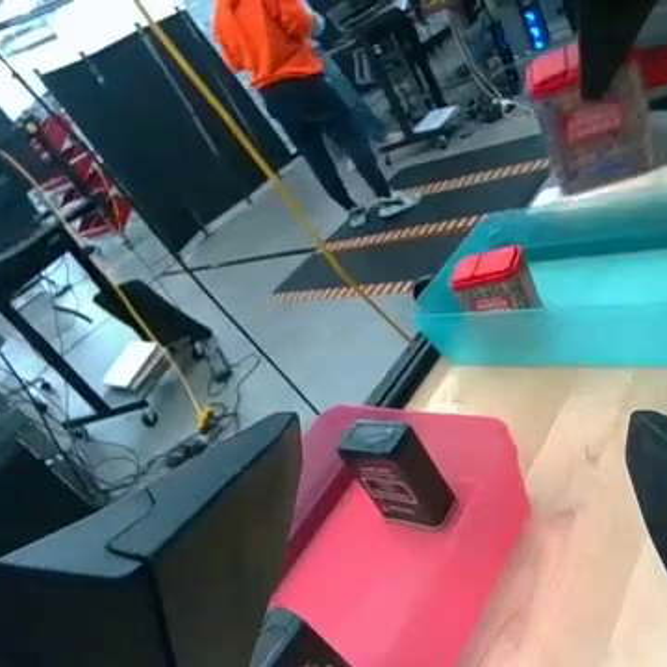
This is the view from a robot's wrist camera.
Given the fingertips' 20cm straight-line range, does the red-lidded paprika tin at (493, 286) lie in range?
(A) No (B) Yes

A

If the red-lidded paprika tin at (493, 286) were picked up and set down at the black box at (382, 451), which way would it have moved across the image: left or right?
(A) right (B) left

B

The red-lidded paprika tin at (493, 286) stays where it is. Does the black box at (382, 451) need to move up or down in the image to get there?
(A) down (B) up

B

